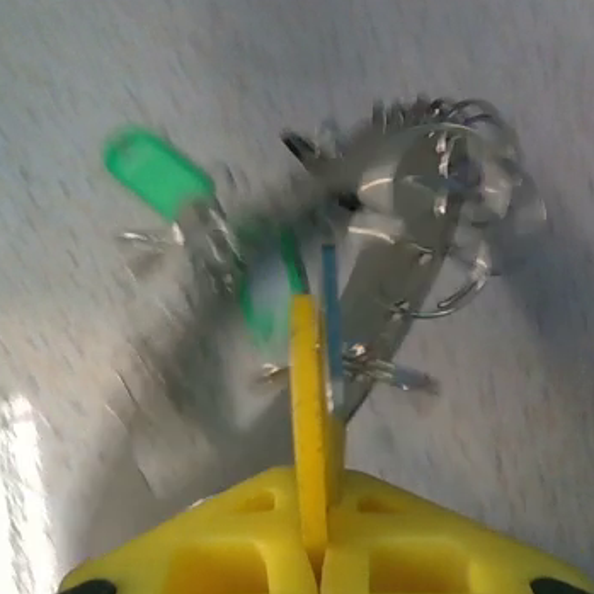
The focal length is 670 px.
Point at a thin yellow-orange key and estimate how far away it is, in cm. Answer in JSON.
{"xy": [307, 390], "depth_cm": 6.9}
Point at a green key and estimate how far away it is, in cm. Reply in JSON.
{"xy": [152, 169], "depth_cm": 25.7}
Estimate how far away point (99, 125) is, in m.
0.268
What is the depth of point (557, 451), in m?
0.208
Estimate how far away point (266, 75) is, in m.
0.274
